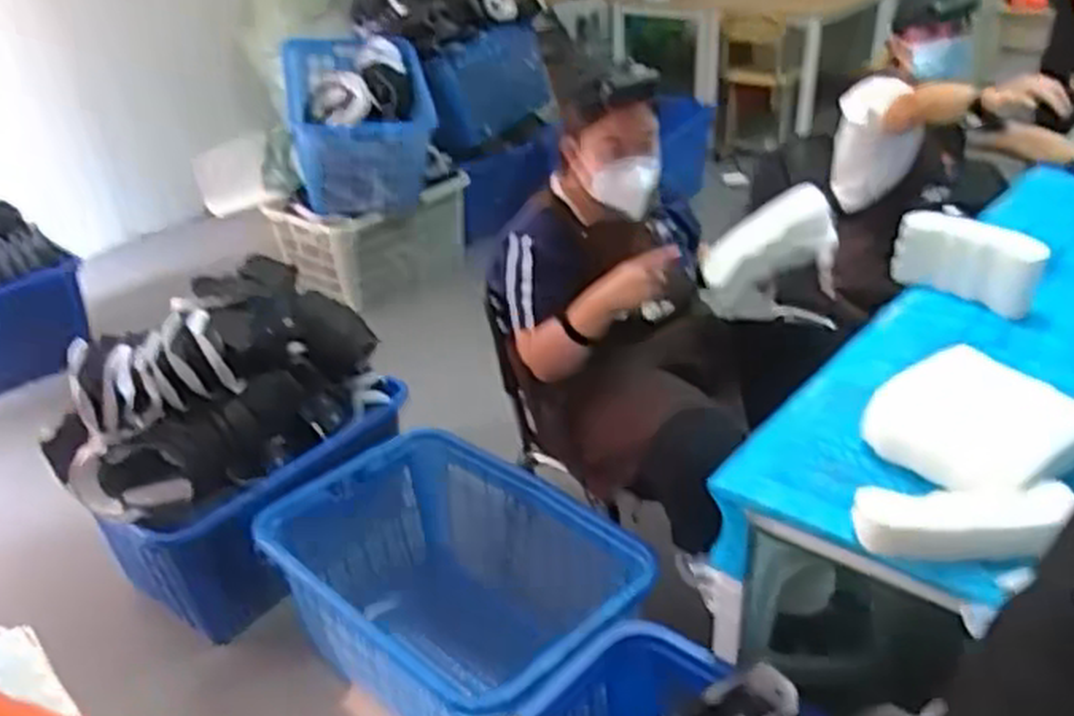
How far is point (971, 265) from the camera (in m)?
1.634
